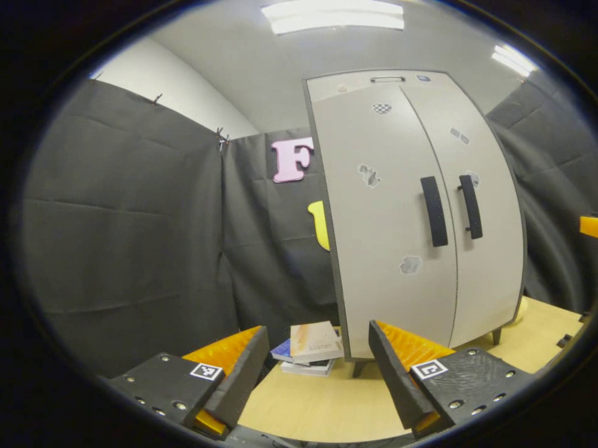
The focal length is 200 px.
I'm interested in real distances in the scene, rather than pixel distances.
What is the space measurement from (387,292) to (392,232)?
0.148 m

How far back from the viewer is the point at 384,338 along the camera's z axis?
0.103 meters

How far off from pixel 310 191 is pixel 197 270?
74.2 centimetres

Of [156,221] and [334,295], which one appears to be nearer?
[156,221]

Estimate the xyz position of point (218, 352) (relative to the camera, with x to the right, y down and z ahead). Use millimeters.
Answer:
(-50, 87, 89)

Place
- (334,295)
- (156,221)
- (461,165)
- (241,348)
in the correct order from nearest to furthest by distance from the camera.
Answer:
(241,348) → (461,165) → (156,221) → (334,295)

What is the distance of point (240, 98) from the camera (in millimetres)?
1925

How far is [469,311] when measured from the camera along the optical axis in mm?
278

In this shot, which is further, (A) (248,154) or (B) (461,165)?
(A) (248,154)

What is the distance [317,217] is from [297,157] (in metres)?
0.429

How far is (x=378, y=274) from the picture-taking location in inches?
15.32

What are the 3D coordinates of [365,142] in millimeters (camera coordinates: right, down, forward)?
(155, -221, 416)

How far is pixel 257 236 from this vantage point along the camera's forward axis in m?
1.043

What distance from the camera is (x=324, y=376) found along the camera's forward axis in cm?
44.4

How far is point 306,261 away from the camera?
3.302 ft

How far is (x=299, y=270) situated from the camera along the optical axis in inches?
39.42

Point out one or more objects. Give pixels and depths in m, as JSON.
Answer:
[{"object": "shoe cabinet", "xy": [412, 212], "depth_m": 0.365}]

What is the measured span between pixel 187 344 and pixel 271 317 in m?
0.499
